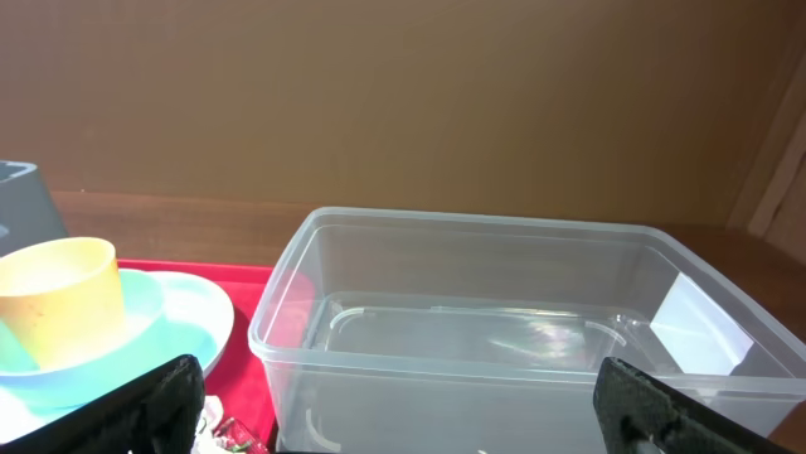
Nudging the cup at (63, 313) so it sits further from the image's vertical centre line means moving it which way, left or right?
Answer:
left
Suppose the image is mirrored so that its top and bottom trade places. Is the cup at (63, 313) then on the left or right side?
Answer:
left
